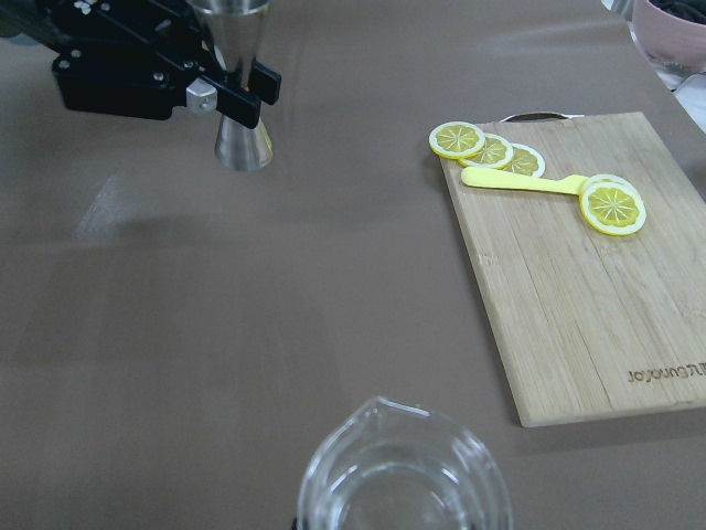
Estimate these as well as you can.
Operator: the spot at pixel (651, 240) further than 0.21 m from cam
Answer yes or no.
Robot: Yes
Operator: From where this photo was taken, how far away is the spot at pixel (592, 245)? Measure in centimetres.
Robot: 46.0 cm.
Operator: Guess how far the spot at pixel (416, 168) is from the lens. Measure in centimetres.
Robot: It's about 54.4 cm away.
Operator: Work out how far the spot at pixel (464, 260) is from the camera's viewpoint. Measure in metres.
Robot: Approximately 0.471 m.
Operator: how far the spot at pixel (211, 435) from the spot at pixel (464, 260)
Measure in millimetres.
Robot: My estimate is 263 mm.
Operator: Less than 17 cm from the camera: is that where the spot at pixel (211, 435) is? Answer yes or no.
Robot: No
